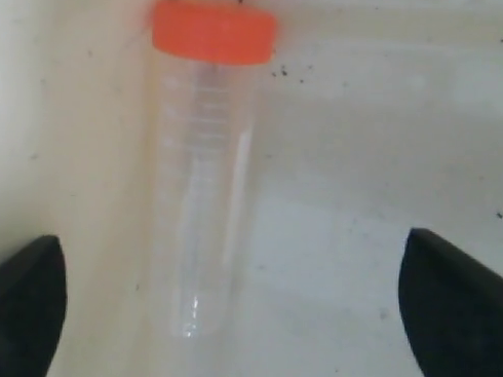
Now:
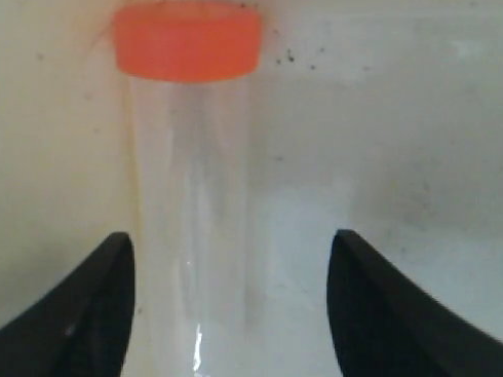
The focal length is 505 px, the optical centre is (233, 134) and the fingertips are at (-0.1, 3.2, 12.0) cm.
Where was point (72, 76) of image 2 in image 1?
[110, 67]
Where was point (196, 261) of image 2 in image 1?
[196, 227]
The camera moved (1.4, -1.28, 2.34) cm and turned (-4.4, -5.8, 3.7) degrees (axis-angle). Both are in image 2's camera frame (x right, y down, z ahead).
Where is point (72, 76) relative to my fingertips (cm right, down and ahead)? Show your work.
Match in image 1: (110, 67)
Lens distortion: small
With the camera's turn undone = (110, 67) rotated by (4.4, 5.8, -3.7) degrees = (157, 35)
Shift in x = 157 − 72 = 85 px
Pixels from centre = 157 − 233 = -76 px
Depth = (focal length × move right − pixels from centre × move ahead) / shift = (505 × 1.4 − (-76) × 2.34) / 85 = (707 − (-177.84)) / 85 = 884.84 / 85 = 10.4 cm
Right of the camera = (x − centre x) × depth / focal length = (72 − 233) × 10.4 / 505 = -3.3 cm
Down from the camera = (y − centre y) × depth / focal length = (76 − 134) × 10.4 / 505 = -1.2 cm
Offset = (right, down, depth) − fingertips = (-3.3, -1.2, 10.4) − (-0.1, 3.2, 12.0) = (-3.2, -4.4, -1.6) cm
Between the fingers? no
